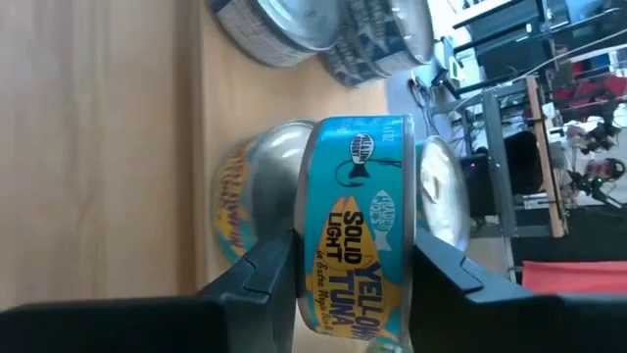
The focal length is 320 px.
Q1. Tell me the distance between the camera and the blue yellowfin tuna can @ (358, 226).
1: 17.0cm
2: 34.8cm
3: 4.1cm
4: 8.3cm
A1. 4: 8.3cm

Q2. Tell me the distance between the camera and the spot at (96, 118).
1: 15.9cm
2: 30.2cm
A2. 1: 15.9cm

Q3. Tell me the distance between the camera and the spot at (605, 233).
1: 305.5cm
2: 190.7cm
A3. 1: 305.5cm

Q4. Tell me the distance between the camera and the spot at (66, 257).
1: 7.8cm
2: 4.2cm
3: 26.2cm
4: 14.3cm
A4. 4: 14.3cm

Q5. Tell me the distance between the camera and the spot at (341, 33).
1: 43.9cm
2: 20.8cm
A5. 2: 20.8cm

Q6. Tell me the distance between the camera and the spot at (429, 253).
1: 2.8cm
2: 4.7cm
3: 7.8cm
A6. 3: 7.8cm

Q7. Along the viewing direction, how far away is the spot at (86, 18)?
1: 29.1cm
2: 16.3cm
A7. 2: 16.3cm

